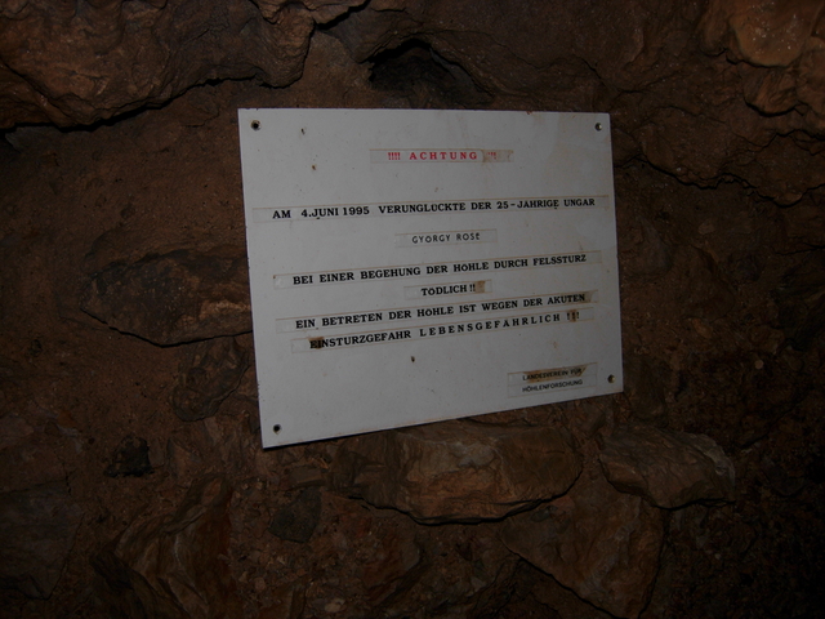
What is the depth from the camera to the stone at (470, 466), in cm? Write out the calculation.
Opposite edges: (329, 477), (581, 466)
True span across the view: about 25.7 cm
Apparent span = sqrt((581 - 329)^2 + (477 - 466)^2) = 252 px
Focal length: about 860 px
Depth = focal length * true span / apparent span = 860 * 25.7 / 252 = 87.7 cm
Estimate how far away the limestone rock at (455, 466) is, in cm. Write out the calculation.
Opposite edges: (331, 477), (581, 466)
True span across the view: about 25.6 cm
Apparent span = sqrt((581 - 331)^2 + (477 - 466)^2) = 250 px
Depth = focal length * true span / apparent span = 860 * 25.6 / 250 = 88.1 cm
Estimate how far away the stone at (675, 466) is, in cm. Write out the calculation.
Opposite edges: (599, 455), (735, 479)
True span across the view: about 15.9 cm
Apparent span = sqrt((735 - 599)^2 + (479 - 455)^2) = 138 px
Depth = focal length * true span / apparent span = 860 * 15.9 / 138 = 99.1 cm
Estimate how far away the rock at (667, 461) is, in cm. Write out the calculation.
Opposite edges: (599, 456), (735, 481)
True span across the view: about 15.8 cm
Apparent span = sqrt((735 - 599)^2 + (481 - 456)^2) = 138 px
Depth = focal length * true span / apparent span = 860 * 15.8 / 138 = 98.5 cm
